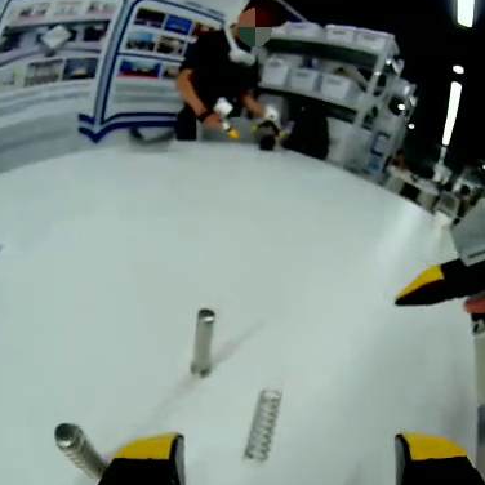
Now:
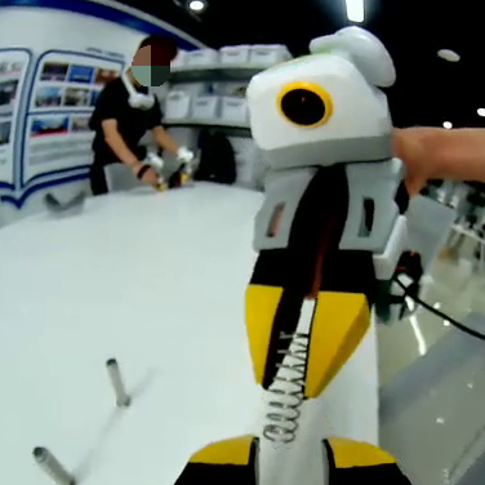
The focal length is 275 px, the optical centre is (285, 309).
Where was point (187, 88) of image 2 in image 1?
[287, 57]
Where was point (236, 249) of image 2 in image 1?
[337, 223]
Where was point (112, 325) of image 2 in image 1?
[195, 271]
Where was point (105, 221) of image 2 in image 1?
[192, 164]
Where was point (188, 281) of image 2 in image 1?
[289, 243]
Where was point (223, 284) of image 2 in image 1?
[327, 256]
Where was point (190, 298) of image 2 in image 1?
[291, 262]
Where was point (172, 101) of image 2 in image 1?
[270, 67]
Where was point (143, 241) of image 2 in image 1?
[236, 191]
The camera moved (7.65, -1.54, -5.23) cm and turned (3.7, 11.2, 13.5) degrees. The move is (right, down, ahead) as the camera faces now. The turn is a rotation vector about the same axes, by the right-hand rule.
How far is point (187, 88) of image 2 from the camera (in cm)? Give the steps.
In image 1: (287, 57)
Lens distortion: too large to triangulate
Estimated depth ~ 231.7 cm
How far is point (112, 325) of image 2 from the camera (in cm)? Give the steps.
In image 1: (195, 271)
Lens distortion: too large to triangulate
Estimated depth ~ 32.3 cm
